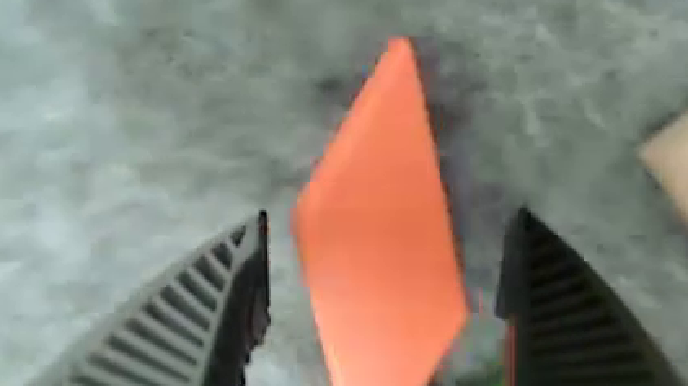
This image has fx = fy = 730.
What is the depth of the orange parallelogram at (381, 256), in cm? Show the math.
Physical size ≈ 2.4 cm
Endpoints: (303, 274), (455, 241)
Size in pixels = √((455 - 303)² + (274 - 241)²) = 156 px
Depth = focal length · physical size / size in pixels = 730 · 2.4 / 156 = 11.2 cm
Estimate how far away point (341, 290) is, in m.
0.114
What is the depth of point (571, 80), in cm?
12.1
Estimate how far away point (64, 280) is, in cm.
13.9
